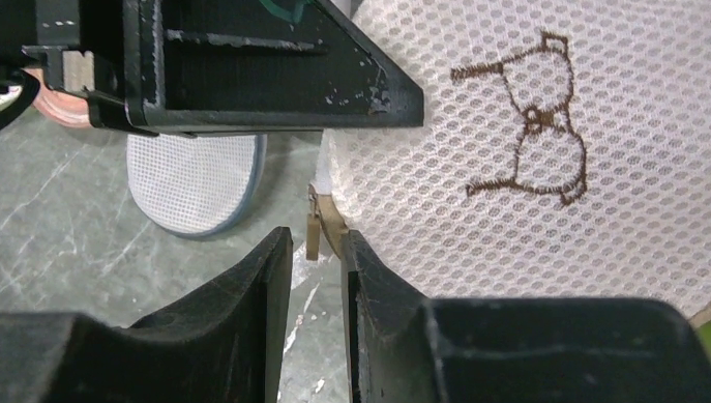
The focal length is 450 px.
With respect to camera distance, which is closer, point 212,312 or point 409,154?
point 212,312

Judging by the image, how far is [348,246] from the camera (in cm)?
12.4

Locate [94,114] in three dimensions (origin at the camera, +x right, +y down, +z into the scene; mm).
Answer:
(-71, -24, 117)

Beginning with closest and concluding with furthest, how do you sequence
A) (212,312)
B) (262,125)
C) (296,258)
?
1. (212,312)
2. (262,125)
3. (296,258)

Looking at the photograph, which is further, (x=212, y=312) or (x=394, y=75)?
(x=394, y=75)

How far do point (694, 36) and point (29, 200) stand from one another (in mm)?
556

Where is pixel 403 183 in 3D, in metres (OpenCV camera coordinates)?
(0.015, -0.006, 0.148)

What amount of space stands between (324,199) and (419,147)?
36mm

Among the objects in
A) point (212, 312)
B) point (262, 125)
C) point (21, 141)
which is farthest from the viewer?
point (21, 141)

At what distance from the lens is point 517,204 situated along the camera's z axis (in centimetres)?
14.8

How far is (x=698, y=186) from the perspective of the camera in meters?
0.147

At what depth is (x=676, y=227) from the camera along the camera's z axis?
149 mm

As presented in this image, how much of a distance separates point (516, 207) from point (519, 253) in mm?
15

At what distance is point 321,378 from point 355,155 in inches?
8.92

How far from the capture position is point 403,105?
14.2 cm

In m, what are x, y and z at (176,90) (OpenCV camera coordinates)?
(-0.050, -0.031, 0.120)

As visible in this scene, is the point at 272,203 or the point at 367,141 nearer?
the point at 367,141

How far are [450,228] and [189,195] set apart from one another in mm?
285

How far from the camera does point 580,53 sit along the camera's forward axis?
0.475 ft

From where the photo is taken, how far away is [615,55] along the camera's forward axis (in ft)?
0.478

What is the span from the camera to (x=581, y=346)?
0.033m

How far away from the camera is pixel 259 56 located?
0.131m

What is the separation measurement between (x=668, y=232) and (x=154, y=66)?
0.164 metres
